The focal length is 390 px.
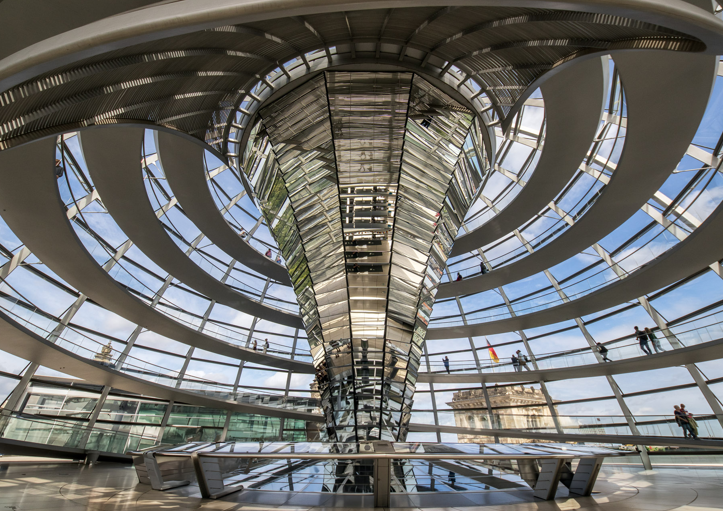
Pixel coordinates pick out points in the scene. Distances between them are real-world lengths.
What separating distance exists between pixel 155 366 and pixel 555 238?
23.0 metres

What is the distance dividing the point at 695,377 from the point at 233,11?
23.5 metres

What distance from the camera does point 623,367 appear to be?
1995 centimetres

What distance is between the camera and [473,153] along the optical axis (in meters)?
13.1

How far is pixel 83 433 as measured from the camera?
16247mm

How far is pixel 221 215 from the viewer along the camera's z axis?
718 inches

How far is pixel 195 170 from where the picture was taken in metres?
15.2

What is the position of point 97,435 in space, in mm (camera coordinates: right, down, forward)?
(-11346, 7769, 16619)

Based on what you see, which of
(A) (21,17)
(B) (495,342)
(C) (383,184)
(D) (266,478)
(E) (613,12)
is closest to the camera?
(E) (613,12)

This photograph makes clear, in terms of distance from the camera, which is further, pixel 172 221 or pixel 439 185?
pixel 172 221

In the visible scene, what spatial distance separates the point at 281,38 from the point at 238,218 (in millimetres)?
18877

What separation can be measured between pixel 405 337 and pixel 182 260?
12.1 metres

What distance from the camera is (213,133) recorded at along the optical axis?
11.4 metres

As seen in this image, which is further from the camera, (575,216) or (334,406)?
(575,216)

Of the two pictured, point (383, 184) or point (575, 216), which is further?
point (575, 216)

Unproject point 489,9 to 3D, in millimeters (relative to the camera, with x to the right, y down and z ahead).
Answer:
(2512, -4809, 7540)

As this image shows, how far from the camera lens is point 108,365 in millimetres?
18522

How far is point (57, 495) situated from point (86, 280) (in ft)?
36.6

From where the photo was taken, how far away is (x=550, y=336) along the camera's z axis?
2614cm

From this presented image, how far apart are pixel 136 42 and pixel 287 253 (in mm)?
11247

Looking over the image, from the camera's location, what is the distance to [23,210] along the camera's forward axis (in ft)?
39.8

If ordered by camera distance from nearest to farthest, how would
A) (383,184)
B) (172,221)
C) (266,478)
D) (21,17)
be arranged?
1. (21,17)
2. (266,478)
3. (383,184)
4. (172,221)

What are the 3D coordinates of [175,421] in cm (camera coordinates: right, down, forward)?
(-1172, 1044, 2432)
